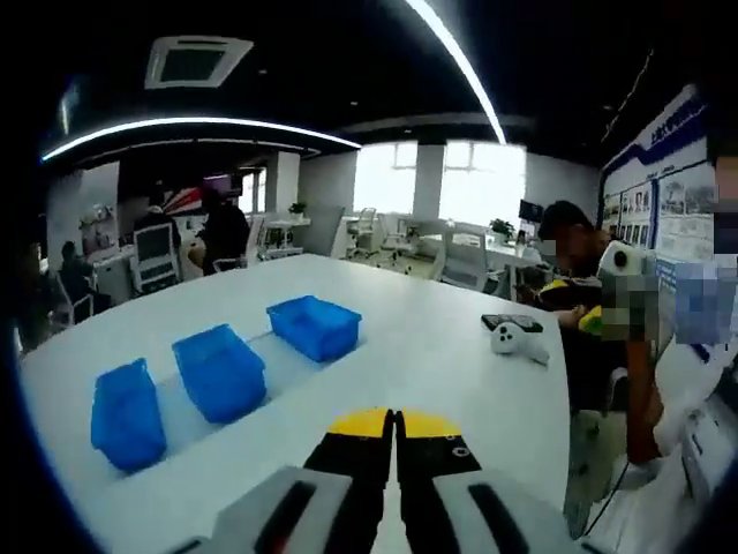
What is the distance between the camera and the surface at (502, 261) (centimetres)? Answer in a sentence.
From the viewpoint of this photo, the surface at (502, 261) is 193.1 cm away.
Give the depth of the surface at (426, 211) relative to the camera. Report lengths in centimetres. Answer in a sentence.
The depth of the surface at (426, 211) is 470.0 cm.
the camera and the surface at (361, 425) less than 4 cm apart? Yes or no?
no
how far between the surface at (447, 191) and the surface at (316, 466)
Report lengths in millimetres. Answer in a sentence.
In the real scene, the surface at (447, 191) and the surface at (316, 466) are separated by 5044 mm, point to point.
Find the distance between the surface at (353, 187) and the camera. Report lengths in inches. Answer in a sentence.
The surface at (353, 187) appears at a camera distance of 203.7 in.
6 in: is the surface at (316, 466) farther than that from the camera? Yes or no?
no
